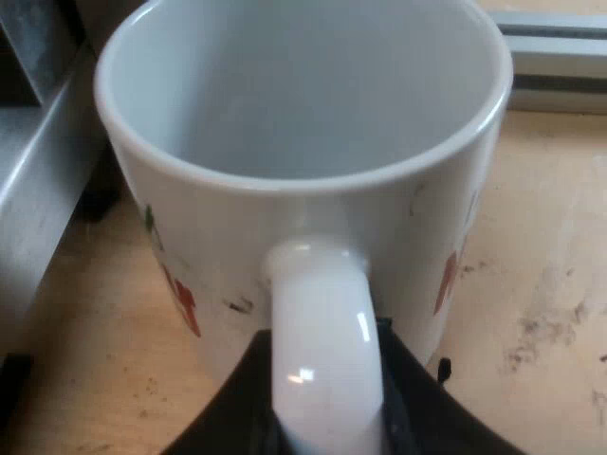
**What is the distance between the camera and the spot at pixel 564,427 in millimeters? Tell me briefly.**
177 millimeters from the camera.

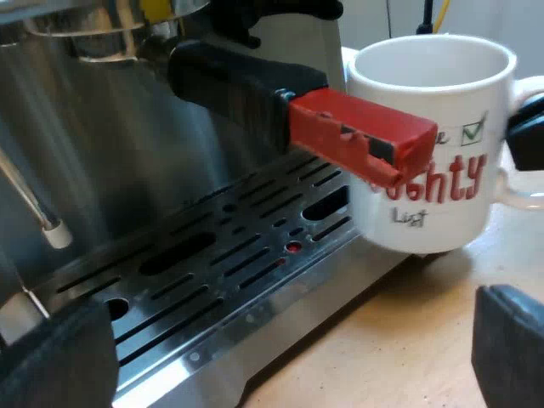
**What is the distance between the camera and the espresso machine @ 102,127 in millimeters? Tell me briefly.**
313 millimeters from the camera.

